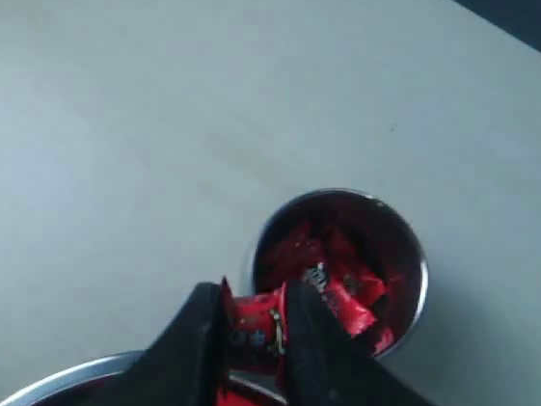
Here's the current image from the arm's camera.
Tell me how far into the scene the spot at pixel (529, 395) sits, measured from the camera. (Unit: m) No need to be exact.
0.24 m
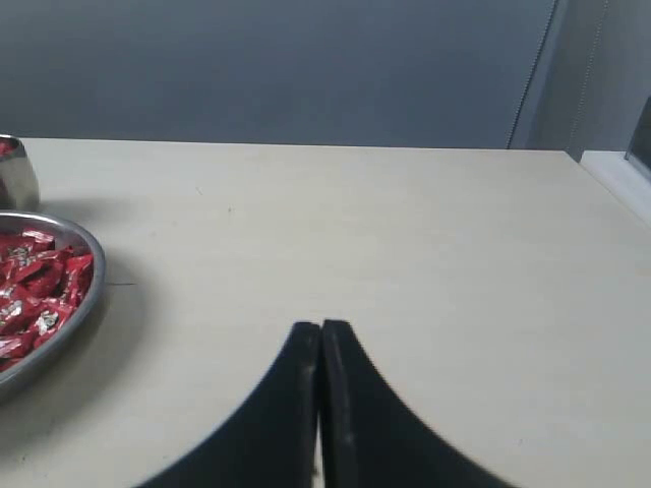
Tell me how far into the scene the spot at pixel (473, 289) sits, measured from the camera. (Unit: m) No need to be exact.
0.44 m
